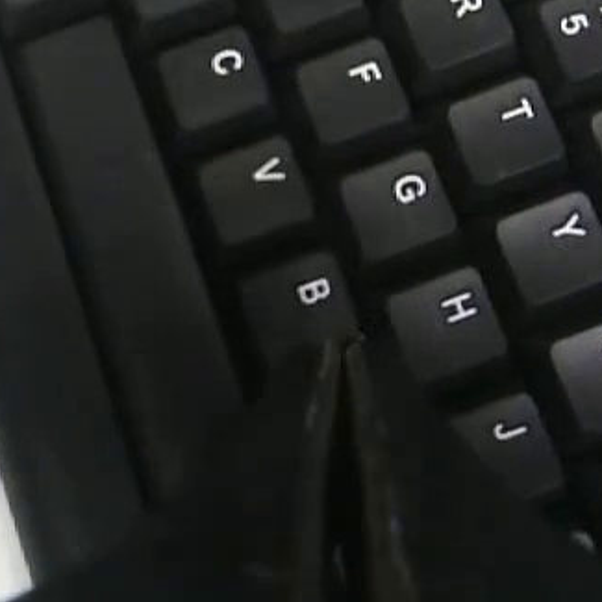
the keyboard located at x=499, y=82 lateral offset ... 0.024 meters right
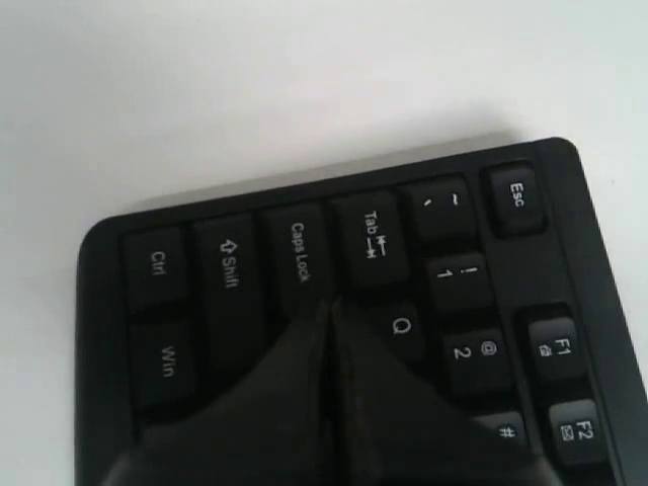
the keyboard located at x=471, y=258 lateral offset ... 0.035 meters right
